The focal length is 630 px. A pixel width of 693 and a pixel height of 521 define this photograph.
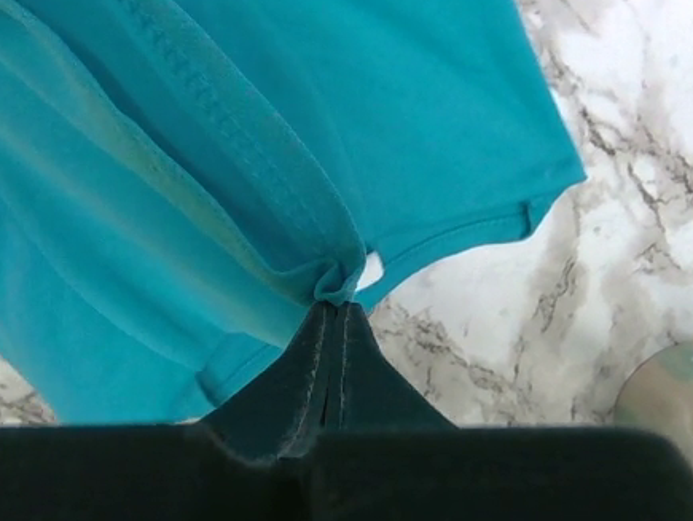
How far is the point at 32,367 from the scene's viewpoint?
0.25m

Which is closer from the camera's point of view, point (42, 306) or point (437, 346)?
point (42, 306)

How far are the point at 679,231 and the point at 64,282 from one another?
28.6 centimetres

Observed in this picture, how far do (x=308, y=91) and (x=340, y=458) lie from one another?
0.689 feet

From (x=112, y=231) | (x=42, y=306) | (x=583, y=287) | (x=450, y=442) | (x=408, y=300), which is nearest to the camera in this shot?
(x=450, y=442)

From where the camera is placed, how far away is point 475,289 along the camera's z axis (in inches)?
11.67

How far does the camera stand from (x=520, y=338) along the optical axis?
0.32 meters

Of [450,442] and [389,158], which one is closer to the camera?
[450,442]

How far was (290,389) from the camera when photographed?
93 millimetres

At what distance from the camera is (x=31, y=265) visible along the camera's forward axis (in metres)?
0.23

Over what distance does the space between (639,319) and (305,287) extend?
0.24 meters

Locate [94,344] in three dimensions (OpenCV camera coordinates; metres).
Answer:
(-0.097, 0.032, 0.244)

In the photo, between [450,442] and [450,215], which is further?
[450,215]

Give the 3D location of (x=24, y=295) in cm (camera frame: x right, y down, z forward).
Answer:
(-11.7, 1.3, 23.1)

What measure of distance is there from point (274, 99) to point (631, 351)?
0.24 metres

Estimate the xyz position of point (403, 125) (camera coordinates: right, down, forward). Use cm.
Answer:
(2.3, -5.4, 24.5)

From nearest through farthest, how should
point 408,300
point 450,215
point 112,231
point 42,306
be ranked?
point 112,231 → point 42,306 → point 450,215 → point 408,300

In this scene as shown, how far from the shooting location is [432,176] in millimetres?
256

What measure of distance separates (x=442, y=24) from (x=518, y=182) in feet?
0.25

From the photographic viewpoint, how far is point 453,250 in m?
0.28

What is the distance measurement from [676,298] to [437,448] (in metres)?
0.35

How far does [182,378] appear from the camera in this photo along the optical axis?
0.26 meters

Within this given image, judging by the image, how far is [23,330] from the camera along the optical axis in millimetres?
237
